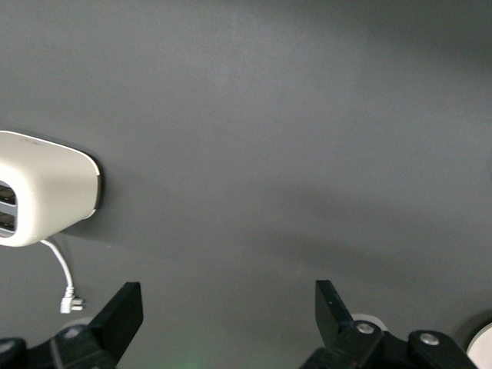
**How far must the end effector move forward until its tips are level with the white toaster at (43, 188)? No need to be exact. Tell me briefly.**
Still 0.26 metres.

**The white toaster at (43, 188): left or right of the hand? Tell me briefly.**
Looks like left.

